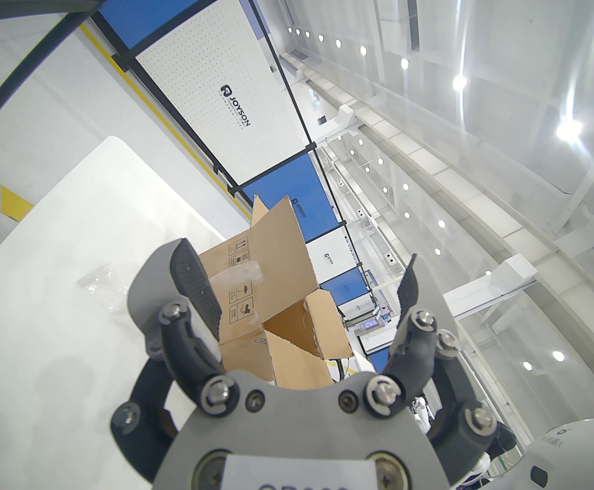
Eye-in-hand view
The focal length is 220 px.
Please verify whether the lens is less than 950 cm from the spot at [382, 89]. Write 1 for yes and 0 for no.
1
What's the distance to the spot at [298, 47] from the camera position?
830.4 cm
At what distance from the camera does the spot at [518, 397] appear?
499.3 cm
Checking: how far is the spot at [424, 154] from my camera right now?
599.5 cm
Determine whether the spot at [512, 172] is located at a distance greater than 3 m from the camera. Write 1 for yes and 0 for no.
1
